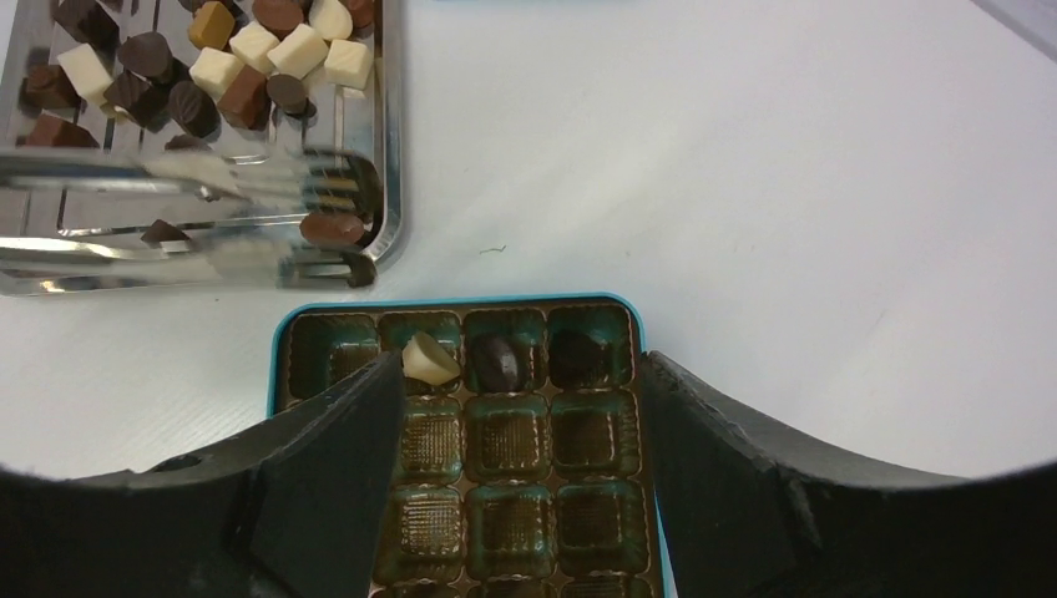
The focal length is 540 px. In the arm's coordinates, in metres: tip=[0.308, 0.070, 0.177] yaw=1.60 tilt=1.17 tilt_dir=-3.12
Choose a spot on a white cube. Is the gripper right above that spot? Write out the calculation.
White cube: pixel (350, 59)
Going straight down, the gripper lands at: (512, 410)
Gap right in the image ~ -0.108 m
Gap up in the image ~ 0.224 m
Image right, in the arm's axes = (cos(yaw), sin(yaw)) = (cos(1.60), sin(1.60)) = (-0.029, 1.000)
Image up, in the arm's axes = (-sin(yaw), cos(yaw)) = (-1.000, -0.029)
Move = gap right * image right + gap up * image up = -0.108 * (-0.029, 1.000) + 0.224 * (-1.000, -0.029) = (-0.221, -0.114) m
Goal = tip + move = (0.308, 0.070) + (-0.221, -0.114) = (0.087, -0.044) m
Distance to move = sqrt((-0.221)**2 + (-0.114)**2) = 0.249 m
Lined up (within 0.02 m)? 0.249 >= 0.02, so no
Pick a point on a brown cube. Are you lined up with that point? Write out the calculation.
Brown cube: pixel (243, 105)
Going straight down, the gripper lands at: (512, 410)
Gap right in the image ~ -0.172 m
Gap up in the image ~ 0.186 m
Image right, in the arm's axes = (cos(yaw), sin(yaw)) = (cos(1.60), sin(1.60)) = (-0.029, 1.000)
Image up, in the arm's axes = (-sin(yaw), cos(yaw)) = (-1.000, -0.029)
Move = gap right * image right + gap up * image up = -0.172 * (-0.029, 1.000) + 0.186 * (-1.000, -0.029) = (-0.181, -0.177) m
Goal = tip + move = (0.308, 0.070) + (-0.181, -0.177) = (0.127, -0.107) m
Distance to move = sqrt((-0.181)**2 + (-0.177)**2) = 0.253 m
Lined up (within 0.02 m)? 0.253 >= 0.02, so no
